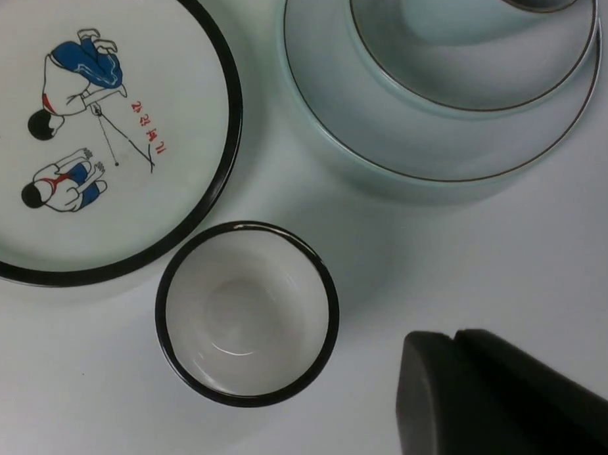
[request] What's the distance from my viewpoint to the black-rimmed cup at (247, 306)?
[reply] 12.4 in
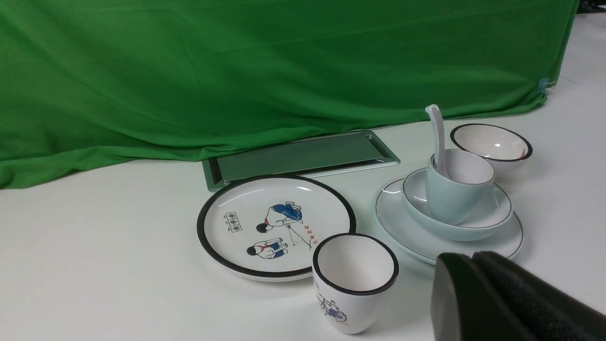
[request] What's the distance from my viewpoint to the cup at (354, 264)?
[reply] 16.7 in
